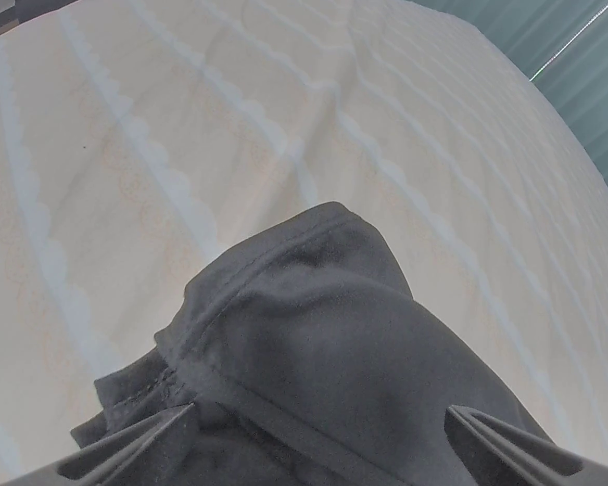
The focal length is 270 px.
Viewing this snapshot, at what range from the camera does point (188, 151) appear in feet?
0.53

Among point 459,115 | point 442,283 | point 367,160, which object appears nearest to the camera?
point 442,283

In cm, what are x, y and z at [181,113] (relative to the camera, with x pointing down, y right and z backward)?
(-9.2, -8.5, -17.4)

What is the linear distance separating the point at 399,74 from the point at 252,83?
0.19 m

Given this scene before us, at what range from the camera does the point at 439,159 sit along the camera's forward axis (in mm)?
237

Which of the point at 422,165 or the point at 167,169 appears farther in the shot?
the point at 422,165

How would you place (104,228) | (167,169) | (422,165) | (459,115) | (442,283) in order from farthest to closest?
(459,115) → (422,165) → (442,283) → (167,169) → (104,228)

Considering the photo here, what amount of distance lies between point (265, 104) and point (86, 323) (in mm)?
186

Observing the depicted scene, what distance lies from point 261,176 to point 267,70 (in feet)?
0.42

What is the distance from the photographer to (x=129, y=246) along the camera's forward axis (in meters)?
0.12

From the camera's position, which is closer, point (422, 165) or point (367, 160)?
point (367, 160)

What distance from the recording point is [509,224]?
23.6 centimetres

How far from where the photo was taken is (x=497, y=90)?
1.436 ft

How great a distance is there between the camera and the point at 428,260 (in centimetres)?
17.9

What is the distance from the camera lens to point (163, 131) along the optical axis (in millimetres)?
163

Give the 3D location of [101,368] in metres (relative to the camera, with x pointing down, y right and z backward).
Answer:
(0.053, -0.092, -0.097)

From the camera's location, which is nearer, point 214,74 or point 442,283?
point 442,283

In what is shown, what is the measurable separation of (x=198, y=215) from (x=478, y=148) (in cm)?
30.7

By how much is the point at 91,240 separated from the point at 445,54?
1.932 ft

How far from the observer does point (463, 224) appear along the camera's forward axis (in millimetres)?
208

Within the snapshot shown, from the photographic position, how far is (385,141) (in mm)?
221

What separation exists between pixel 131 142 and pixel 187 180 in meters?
0.05

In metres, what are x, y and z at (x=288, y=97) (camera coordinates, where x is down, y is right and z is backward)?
(-0.120, -0.014, -0.212)
